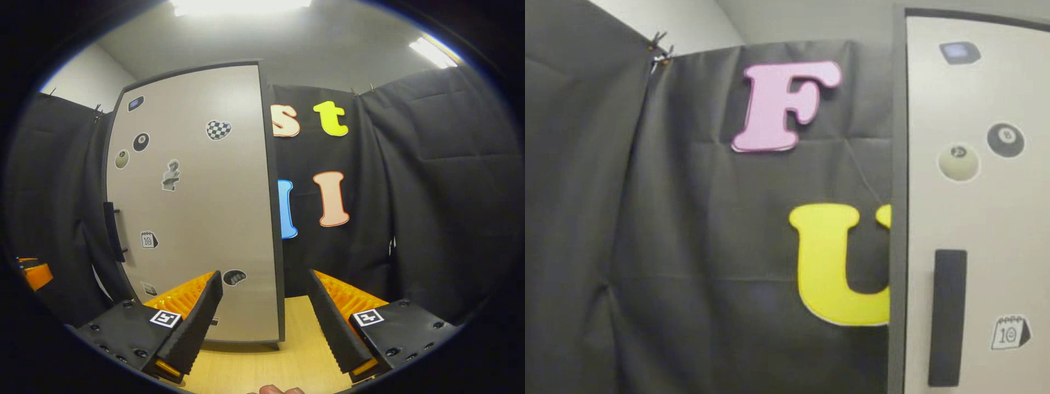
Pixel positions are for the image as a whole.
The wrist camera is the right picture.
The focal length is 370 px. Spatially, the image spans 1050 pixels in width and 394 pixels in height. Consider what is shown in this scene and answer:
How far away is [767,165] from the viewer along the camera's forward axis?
99.8 cm

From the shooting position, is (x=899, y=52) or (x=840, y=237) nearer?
(x=899, y=52)

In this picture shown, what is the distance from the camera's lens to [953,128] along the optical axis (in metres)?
0.370

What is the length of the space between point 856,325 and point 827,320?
0.073m

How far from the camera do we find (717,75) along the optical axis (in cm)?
111.5

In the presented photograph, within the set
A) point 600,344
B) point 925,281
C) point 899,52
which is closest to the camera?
point 925,281

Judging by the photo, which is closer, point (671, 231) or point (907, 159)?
point (907, 159)

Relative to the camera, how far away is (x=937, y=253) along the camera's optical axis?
333 mm

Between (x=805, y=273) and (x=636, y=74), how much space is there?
3.103ft

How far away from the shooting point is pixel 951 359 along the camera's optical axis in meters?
0.298

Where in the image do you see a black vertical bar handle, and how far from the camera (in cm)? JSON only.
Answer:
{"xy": [947, 318], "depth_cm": 31.2}

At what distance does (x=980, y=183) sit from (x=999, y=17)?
304 millimetres

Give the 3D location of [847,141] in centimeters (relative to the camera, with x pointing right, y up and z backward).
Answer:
(15.7, 17.2, -97.7)

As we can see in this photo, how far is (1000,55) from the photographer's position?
384 mm

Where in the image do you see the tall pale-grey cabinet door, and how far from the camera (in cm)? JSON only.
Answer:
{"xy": [1038, 276], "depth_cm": 30.4}

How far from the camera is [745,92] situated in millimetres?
1088

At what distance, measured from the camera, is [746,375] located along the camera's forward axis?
82.4cm

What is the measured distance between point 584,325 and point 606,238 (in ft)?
0.909

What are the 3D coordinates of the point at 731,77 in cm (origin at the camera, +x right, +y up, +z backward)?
(-19.2, 43.2, -110.9)
